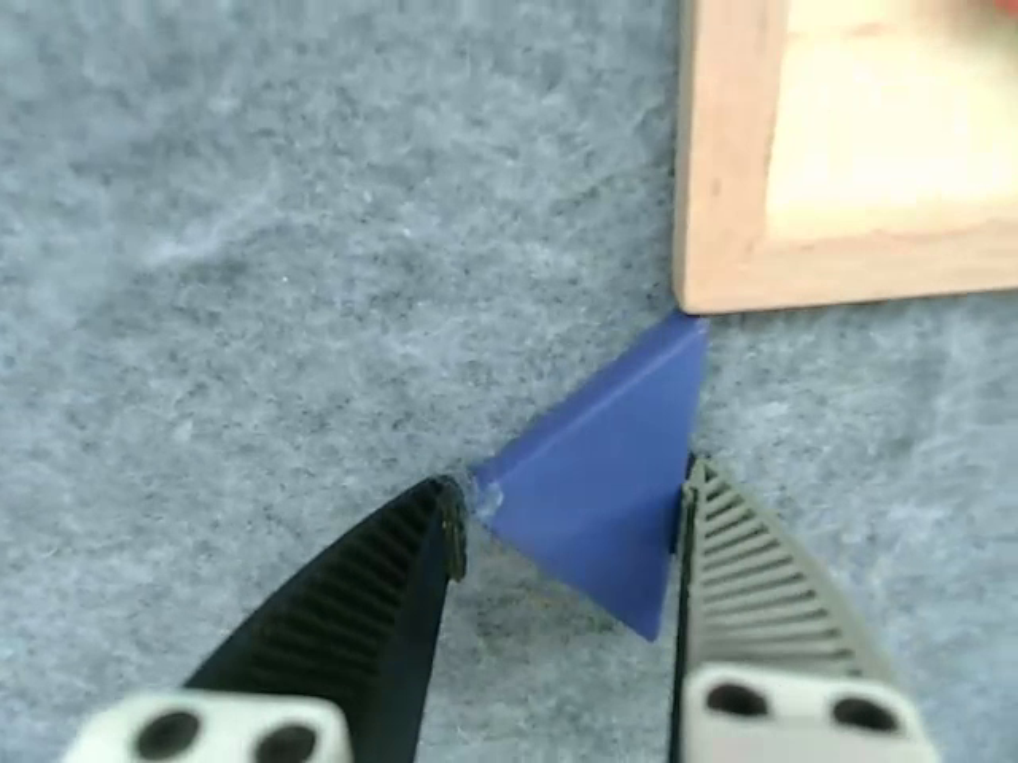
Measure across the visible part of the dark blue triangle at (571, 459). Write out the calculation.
Real size ≈ 2.9 cm
Edge pixels: (501, 448), (684, 479)
Apparent size = √((684 − 501)² + (479 − 448)²) = 186 px
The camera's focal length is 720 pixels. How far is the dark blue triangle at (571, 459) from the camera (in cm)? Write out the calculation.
Distance = focal length × real size ÷ apparent size = 720 × 2.9 ÷ 186 = 11.2 cm
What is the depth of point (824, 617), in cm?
8.7
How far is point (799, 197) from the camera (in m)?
0.089
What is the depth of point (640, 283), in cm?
10.0
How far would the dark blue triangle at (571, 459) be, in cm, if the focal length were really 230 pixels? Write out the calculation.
Distance = focal length × real size ÷ apparent size = 230 × 2.9 ÷ 186 = 3.6 cm
